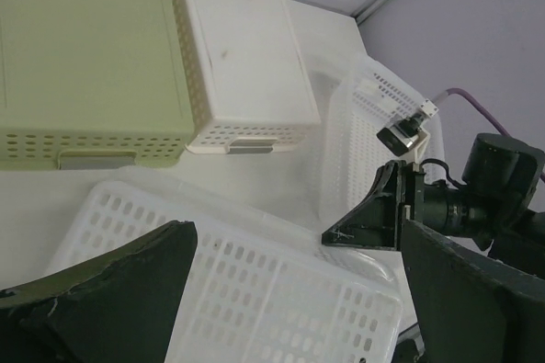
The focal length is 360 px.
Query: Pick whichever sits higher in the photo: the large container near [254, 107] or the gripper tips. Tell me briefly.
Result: The large container near [254, 107] is higher in the photo.
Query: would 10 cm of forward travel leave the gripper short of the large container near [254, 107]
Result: yes
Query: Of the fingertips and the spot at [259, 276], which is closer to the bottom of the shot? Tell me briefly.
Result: The spot at [259, 276] is closer to the bottom edge than the fingertips.
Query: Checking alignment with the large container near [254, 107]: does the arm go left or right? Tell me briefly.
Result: To grasp the large container near [254, 107], the jaws have to slide left.
